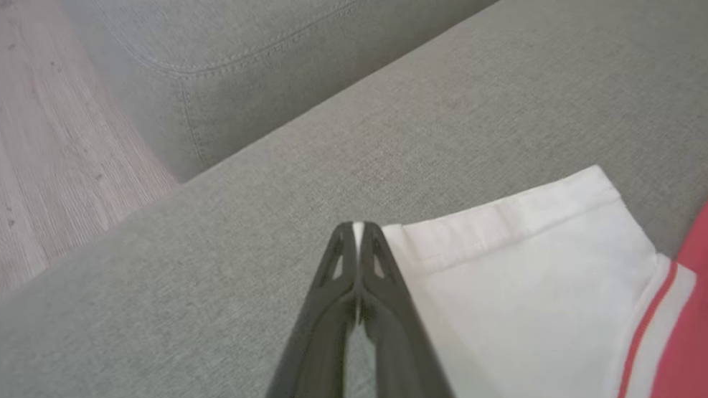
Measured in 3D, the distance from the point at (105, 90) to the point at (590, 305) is 88 centimeters.
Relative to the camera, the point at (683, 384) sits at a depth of 13 centimeters.
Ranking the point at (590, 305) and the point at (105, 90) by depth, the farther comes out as the point at (105, 90).
